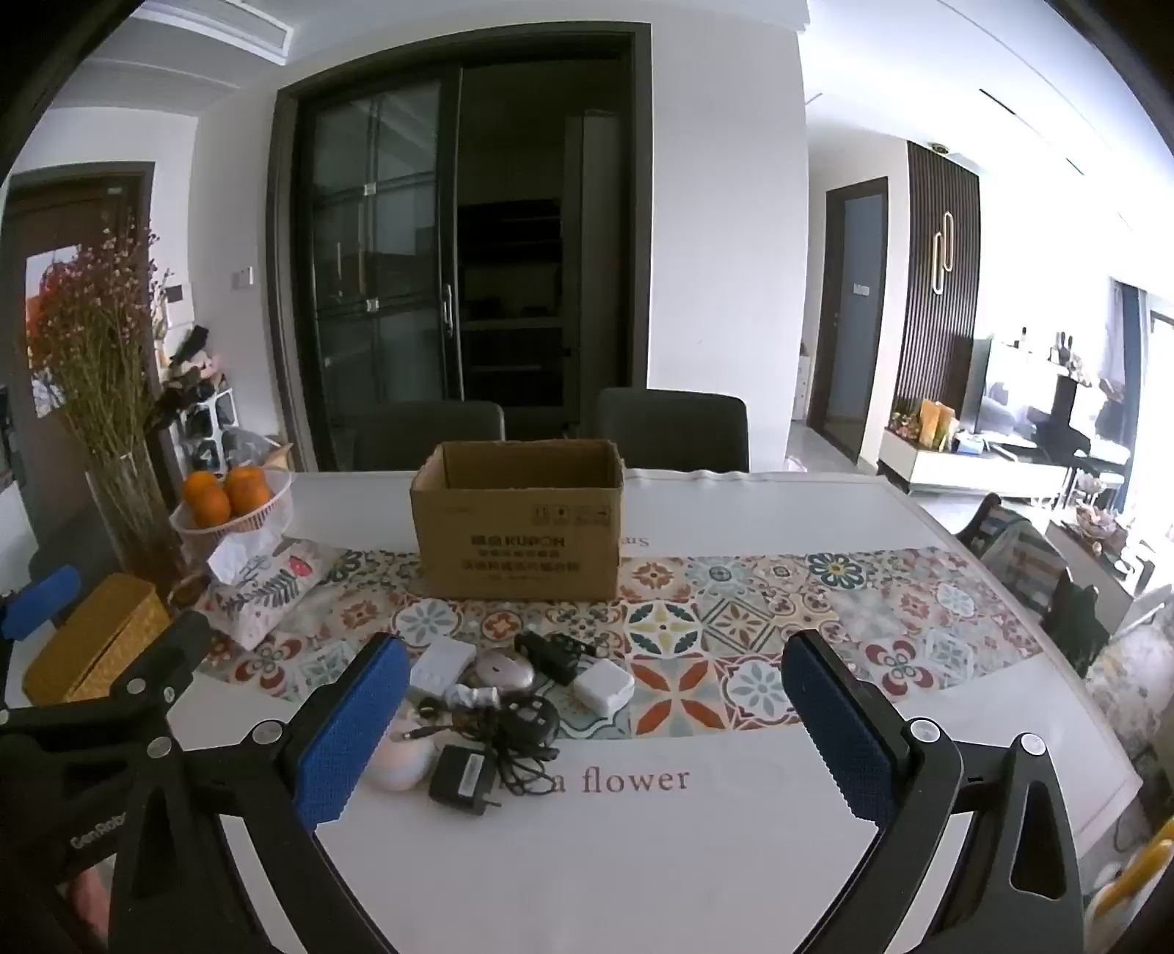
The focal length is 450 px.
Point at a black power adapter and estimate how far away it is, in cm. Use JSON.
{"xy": [461, 778], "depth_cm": 29.7}
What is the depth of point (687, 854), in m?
0.265
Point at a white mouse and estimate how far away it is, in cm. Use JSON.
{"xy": [503, 668], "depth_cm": 40.5}
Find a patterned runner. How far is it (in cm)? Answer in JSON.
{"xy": [734, 630], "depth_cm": 49.1}
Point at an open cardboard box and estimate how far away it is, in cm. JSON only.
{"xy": [517, 525], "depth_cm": 48.1}
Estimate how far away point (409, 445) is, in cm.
92.9
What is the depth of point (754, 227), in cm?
135.0
